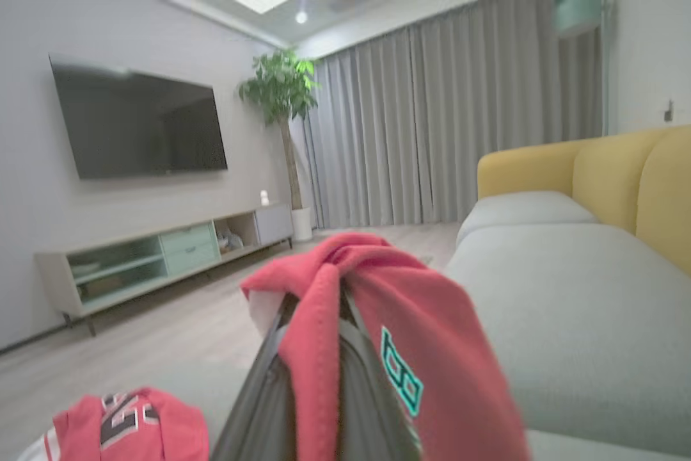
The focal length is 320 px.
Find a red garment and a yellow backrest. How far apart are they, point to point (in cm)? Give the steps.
Red garment: at (136, 426), depth ≈ 33.3 cm
Yellow backrest: at (611, 159), depth ≈ 131.2 cm
Gap in the image plane ≈ 158.7 cm
Depth gap = 131.2 − 33.3 = 97.9 cm
Total distance = √(gap in the image plane² + depth gap²) = √(158.7² + 97.9²) = 186.5 cm
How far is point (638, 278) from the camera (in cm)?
64.1
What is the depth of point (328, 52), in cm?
345.7
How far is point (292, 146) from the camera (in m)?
3.405
